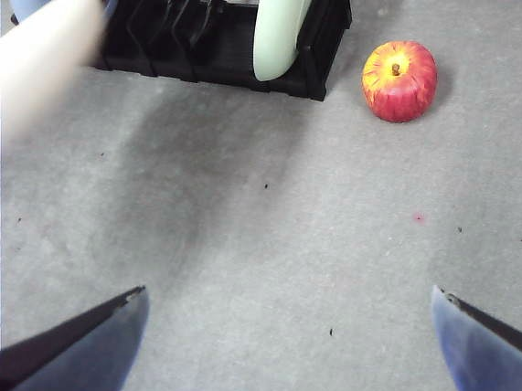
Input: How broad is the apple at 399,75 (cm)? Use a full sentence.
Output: The apple at 399,75 has a width of 7 cm.
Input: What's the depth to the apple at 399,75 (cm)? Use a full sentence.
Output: From the lens, the apple at 399,75 is about 38 cm away.
